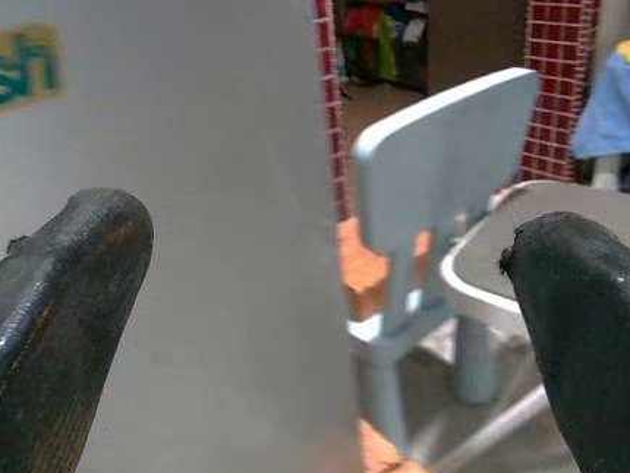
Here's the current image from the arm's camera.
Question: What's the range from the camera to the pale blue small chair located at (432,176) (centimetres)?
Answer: Around 77.3 cm.

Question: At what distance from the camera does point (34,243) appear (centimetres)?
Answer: I'd estimate 7.7 cm.

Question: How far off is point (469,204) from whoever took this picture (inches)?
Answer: Roughly 33.7 in from the viewpoint.

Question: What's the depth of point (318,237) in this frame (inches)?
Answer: I'd estimate 21.7 in.

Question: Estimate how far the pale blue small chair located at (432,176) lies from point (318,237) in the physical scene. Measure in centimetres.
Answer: Roughly 27.9 cm.

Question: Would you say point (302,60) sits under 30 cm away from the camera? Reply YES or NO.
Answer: NO

